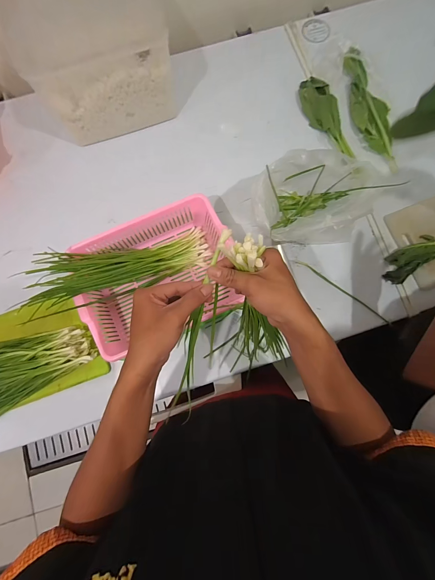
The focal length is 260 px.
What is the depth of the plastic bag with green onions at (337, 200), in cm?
55.5
